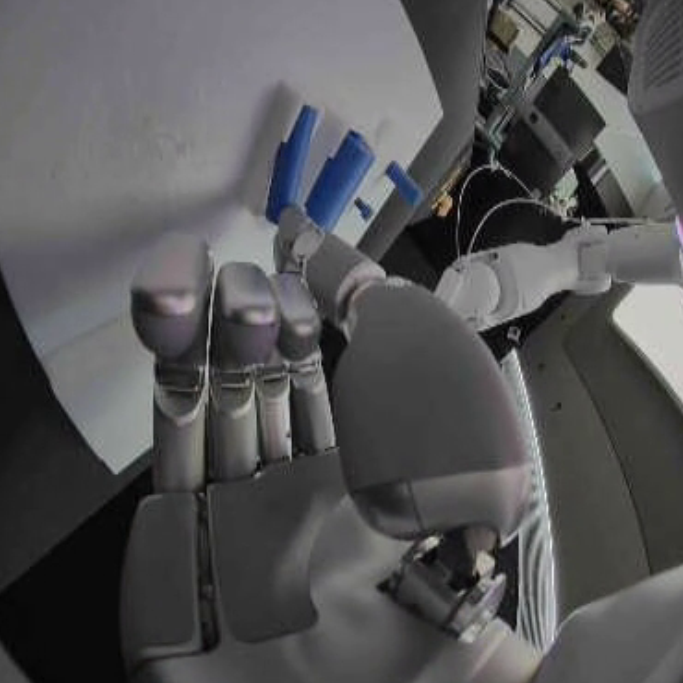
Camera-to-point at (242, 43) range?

57 millimeters

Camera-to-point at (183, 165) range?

76 millimeters

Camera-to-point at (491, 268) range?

417 millimeters

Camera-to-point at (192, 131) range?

69 millimeters

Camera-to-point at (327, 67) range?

91 millimeters

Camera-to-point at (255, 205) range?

130 millimeters

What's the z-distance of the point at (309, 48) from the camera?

76 millimeters

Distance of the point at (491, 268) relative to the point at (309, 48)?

455 millimeters

